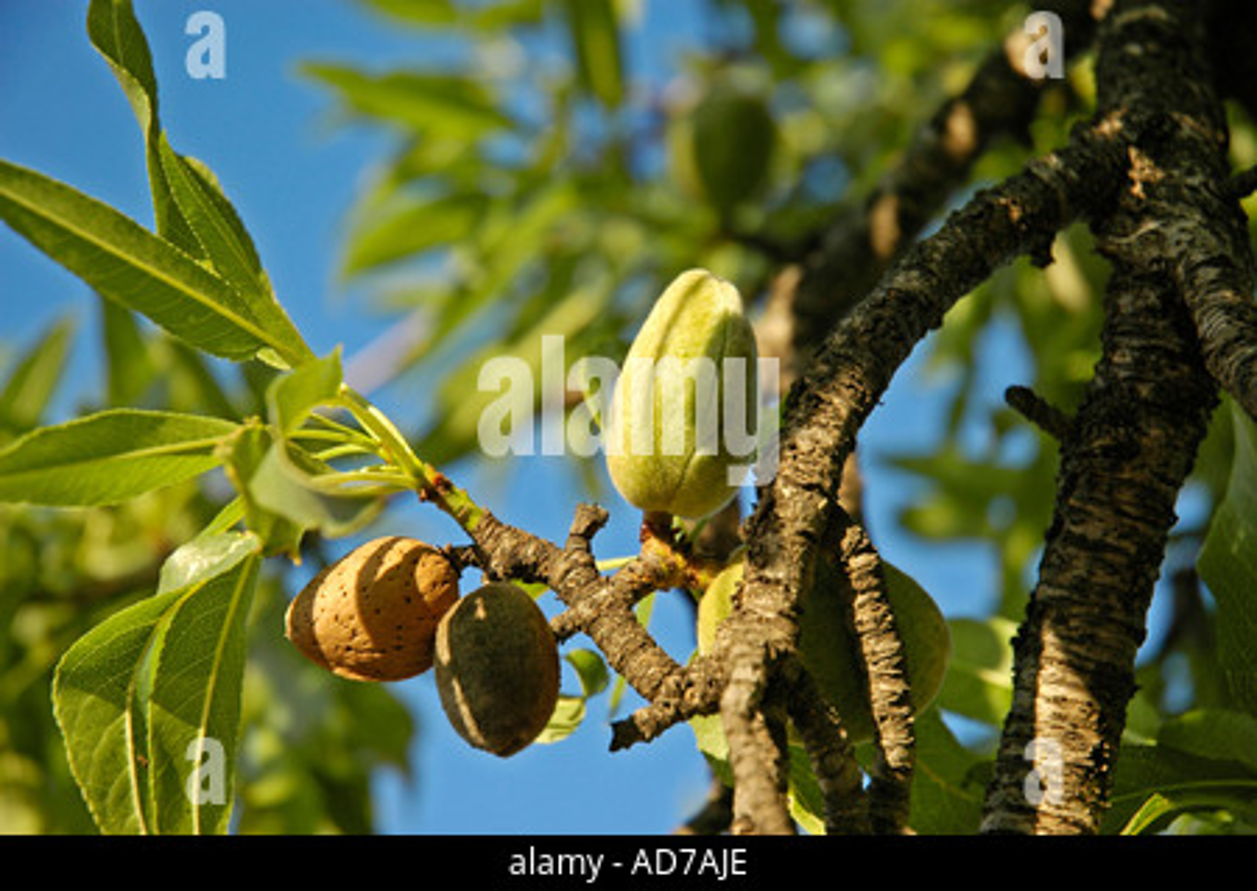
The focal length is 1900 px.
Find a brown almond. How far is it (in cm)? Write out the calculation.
Pixel: (375, 610)
Edge pixels: (300, 649), (453, 568)
Size in the image = sqrt((453 - 300)^2 + (649 - 568)^2) = 173 px
Actual size ≈ 2.9 cm
Distance = focal length * actual size / size in the image = 1900 * 2.9 / 173 = 31.8 cm
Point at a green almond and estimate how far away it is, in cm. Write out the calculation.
Pixel: (685, 400)
Edge pixels: (666, 512), (708, 272)
Size in the image = sqrt((708 - 666)^2 + (512 - 272)^2) = 244 px
Actual size ≈ 4.2 cm
Distance = focal length * actual size / size in the image = 1900 * 4.2 / 244 = 32.7 cm
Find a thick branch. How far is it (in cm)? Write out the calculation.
Pixel: (872, 372)
Edge pixels: (733, 763), (1079, 132)
Size in the image = sqrt((1079 - 733)^2 + (763 - 132)^2) = 720 px
Actual size ≈ 11.8 cm
Distance = focal length * actual size / size in the image = 1900 * 11.8 / 720 = 31.1 cm
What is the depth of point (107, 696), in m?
0.340
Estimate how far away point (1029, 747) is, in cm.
30.5
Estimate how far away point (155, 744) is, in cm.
33.2
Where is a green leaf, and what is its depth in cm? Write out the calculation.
Pixel: (163, 699)
Edge pixels: (118, 833), (216, 537)
Size in the image = sqrt((216 - 118)^2 + (833 - 537)^2) = 312 px
Actual size ≈ 5.5 cm
Distance = focal length * actual size / size in the image = 1900 * 5.5 / 312 = 33.5 cm
